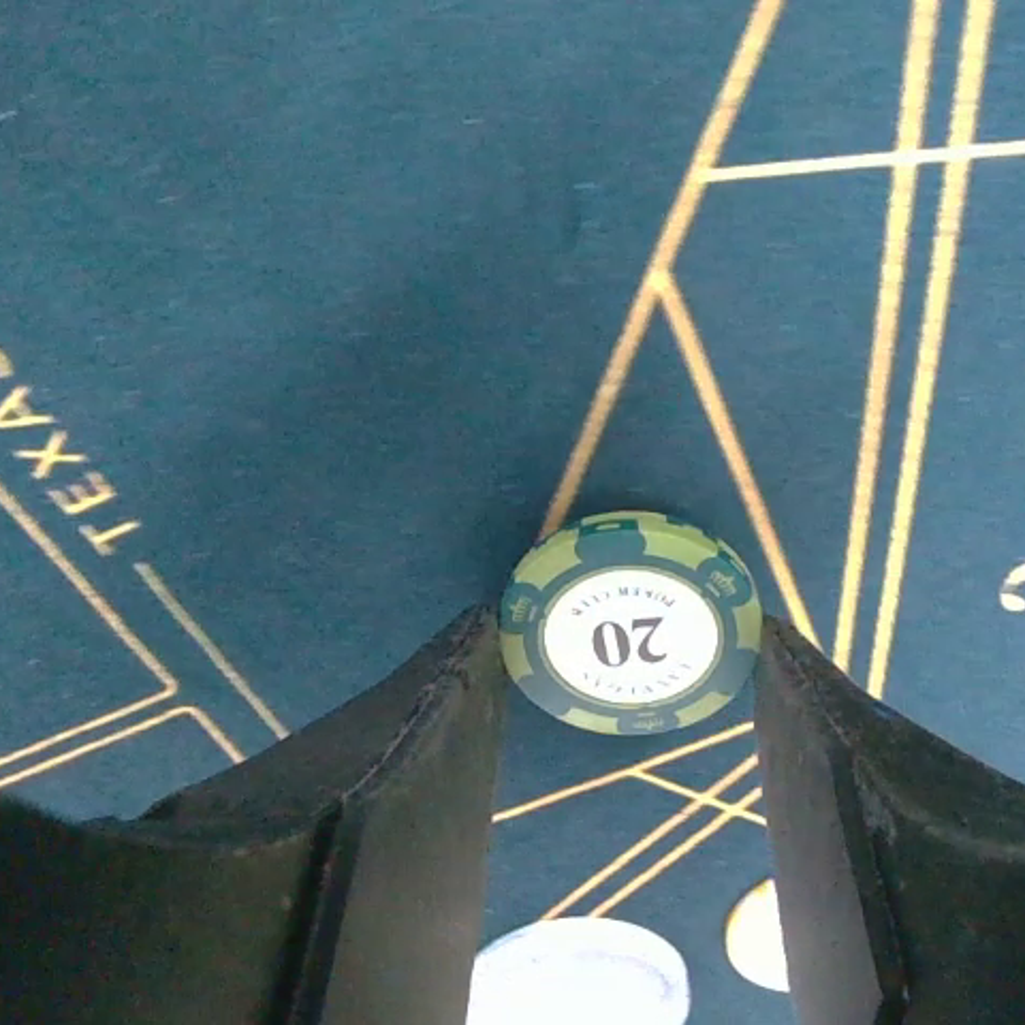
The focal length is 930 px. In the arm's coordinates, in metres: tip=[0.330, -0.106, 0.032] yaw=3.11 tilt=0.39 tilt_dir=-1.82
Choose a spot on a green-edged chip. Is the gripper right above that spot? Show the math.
Green-edged chip: pixel (631, 603)
Where the gripper would land: (628, 630)
Gap right in the image ≈ 0.000 m
Gap up in the image ≈ 0.012 m
Image right, in the arm's axes = (cos(yaw), sin(yaw)) = (cos(3.11), sin(3.11)) = (-1.000, 0.032)
Image up, in the arm's axes = (-sin(yaw), cos(yaw)) = (-0.032, -1.000)
Move = gap right × image right + gap up × image up = 0.000 × (-1.000, 0.032) + 0.012 × (-0.032, -1.000) = (0.000, -0.012) m
Goal = tip + move = (0.330, -0.106) + (0.000, -0.012) = (0.330, -0.118) m
Distance to move = √(0.000² + (-0.012)²) = 0.012 m
Lined up (within 0.02 m)? 0.012 < 0.02, so yes
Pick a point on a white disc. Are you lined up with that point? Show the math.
White disc: pixel (575, 970)
Where the gripper would land: (628, 630)
Gap right in the image ≈ -0.011 m
Gap up in the image ≈ -0.095 m
Image right, in the arm's axes = (cos(yaw), sin(yaw)) = (cos(3.11), sin(3.11)) = (-1.000, 0.032)
Image up, in the arm's axes = (-sin(yaw), cos(yaw)) = (-0.032, -1.000)
Move = gap right × image right + gap up × image up = -0.011 × (-1.000, 0.032) + (-0.095) × (-0.032, -1.000) = (0.014, 0.095) m
Goal = tip + move = (0.330, -0.106) + (0.014, 0.095) = (0.344, -0.011) m
Distance to move = √(0.014² + 0.095²) = 0.096 m
Lined up (within 0.02 m)? 0.096 ≥ 0.02, so no
